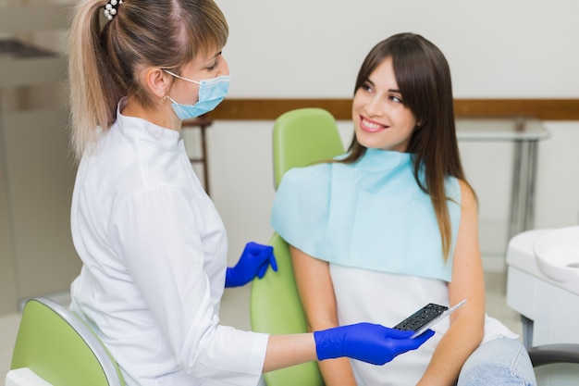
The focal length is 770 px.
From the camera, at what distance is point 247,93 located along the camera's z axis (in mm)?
3451

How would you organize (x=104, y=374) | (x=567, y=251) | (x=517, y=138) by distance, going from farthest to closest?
(x=517, y=138), (x=567, y=251), (x=104, y=374)

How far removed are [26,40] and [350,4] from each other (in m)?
1.36

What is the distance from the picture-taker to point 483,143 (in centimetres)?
344

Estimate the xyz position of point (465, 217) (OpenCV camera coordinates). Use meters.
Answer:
(0.42, 0.06, 1.85)

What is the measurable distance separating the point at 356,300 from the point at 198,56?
0.75 m

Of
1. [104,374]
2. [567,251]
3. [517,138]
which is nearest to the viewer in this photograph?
[104,374]

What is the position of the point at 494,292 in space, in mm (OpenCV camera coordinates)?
(926, 447, 3463)

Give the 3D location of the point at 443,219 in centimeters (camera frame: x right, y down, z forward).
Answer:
(37, 6, 183)

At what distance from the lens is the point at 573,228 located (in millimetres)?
1866

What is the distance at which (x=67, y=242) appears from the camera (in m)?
3.43

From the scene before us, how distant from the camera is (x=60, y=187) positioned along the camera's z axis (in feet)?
11.0

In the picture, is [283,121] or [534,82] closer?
[283,121]

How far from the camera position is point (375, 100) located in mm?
1835

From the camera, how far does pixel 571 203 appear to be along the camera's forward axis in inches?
139

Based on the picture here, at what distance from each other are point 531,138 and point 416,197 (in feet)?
4.35

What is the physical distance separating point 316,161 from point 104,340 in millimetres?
784

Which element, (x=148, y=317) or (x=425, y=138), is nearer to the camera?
(x=148, y=317)

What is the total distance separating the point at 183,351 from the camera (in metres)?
1.30

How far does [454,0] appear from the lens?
3303mm

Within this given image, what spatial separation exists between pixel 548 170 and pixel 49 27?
226 centimetres

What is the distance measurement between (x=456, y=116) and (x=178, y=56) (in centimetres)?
227

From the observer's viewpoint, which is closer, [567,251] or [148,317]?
[148,317]
